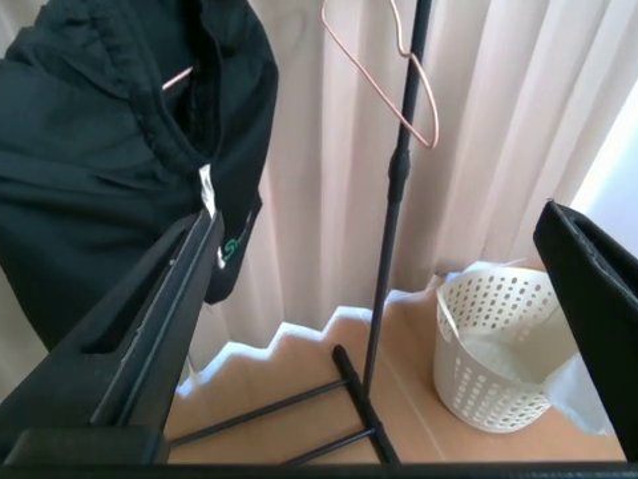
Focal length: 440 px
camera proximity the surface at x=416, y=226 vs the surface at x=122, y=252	surface at x=122, y=252
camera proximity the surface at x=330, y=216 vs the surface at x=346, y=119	surface at x=346, y=119
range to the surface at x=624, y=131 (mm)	1178
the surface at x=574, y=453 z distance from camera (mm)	1120
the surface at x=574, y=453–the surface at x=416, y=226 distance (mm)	749
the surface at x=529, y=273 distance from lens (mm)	1174
